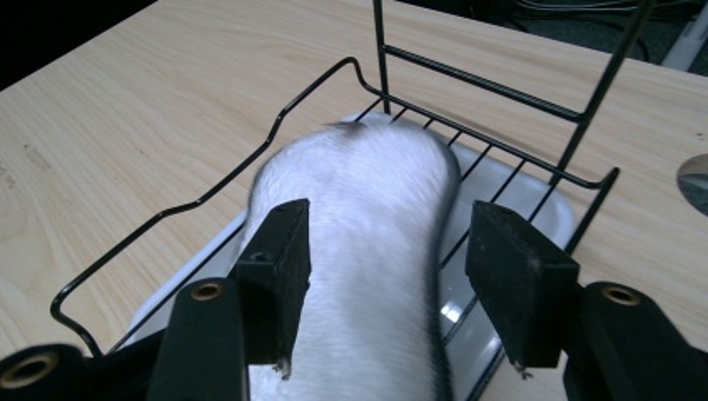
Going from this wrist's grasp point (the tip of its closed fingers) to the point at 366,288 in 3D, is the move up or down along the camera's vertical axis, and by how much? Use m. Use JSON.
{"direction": "down", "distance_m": 0.025}

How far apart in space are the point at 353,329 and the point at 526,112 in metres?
0.19

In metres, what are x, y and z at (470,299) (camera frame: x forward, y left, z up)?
(0.156, -0.050, -0.043)

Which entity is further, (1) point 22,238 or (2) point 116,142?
(2) point 116,142

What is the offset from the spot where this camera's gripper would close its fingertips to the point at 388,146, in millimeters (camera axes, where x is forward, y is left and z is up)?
(56, -7, 32)

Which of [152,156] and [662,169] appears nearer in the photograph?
[662,169]

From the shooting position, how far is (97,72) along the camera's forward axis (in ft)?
1.15

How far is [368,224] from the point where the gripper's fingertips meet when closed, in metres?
0.03

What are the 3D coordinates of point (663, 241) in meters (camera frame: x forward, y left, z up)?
(0.175, -0.151, -0.020)

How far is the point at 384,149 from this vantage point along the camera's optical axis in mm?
167

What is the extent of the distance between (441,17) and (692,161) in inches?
8.29

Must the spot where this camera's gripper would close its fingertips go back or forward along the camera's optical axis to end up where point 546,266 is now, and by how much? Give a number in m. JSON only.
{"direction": "back", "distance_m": 0.047}

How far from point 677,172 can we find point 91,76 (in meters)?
0.47

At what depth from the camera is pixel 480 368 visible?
0.14 metres

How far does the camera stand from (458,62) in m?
0.28

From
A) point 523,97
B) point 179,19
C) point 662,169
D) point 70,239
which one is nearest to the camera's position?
point 523,97

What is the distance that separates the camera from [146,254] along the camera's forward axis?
0.22m

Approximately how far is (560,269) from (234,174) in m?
0.19

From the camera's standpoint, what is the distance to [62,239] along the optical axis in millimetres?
236

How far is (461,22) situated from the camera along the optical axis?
306 mm

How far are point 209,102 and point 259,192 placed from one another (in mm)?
171

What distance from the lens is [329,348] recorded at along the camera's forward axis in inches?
4.65

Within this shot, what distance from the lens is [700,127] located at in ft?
0.69

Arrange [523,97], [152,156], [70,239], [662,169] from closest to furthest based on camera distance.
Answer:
[523,97] → [662,169] → [70,239] → [152,156]

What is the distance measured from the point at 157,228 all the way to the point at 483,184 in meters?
0.20

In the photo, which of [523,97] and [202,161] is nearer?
[523,97]

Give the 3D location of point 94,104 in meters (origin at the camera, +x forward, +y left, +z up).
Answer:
(0.320, 0.230, 0.085)
